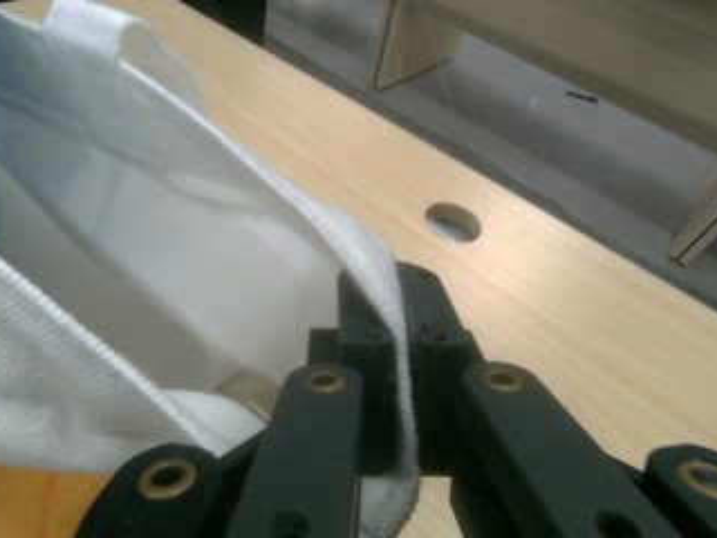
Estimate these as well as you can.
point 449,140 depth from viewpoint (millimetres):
1757
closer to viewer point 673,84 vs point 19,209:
point 19,209
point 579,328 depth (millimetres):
375
